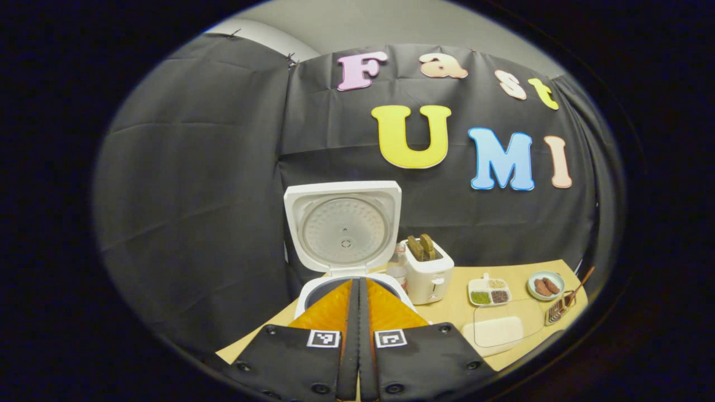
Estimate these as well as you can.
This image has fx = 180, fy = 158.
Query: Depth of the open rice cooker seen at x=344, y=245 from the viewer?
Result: 46.7cm
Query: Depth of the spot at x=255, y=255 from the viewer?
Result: 79.5cm
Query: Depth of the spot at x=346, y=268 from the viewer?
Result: 48.1cm
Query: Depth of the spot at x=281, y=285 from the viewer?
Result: 92.6cm
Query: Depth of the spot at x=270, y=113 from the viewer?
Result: 83.6cm
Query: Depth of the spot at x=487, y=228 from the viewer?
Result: 71.9cm
